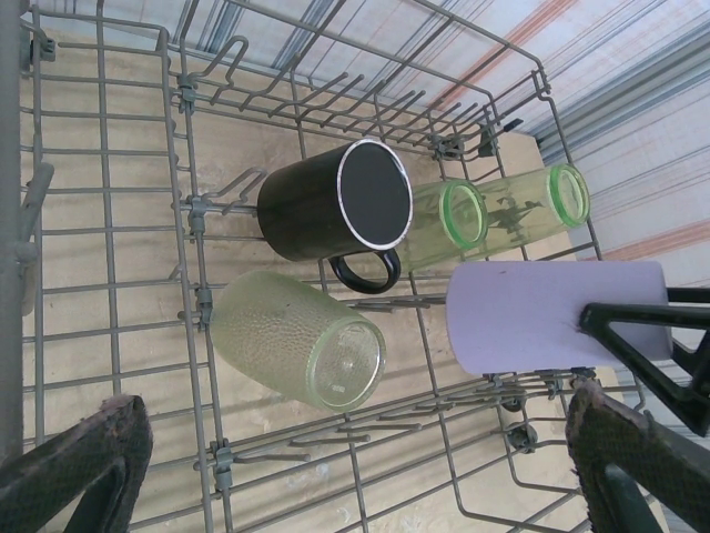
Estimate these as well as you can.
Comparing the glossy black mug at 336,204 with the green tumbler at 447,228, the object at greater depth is the green tumbler.
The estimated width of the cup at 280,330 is 6.6 cm.
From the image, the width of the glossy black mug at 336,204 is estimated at 11.7 cm.
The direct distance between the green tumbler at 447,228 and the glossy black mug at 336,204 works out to 12.1 cm.
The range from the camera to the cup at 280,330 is 25.6 cm.
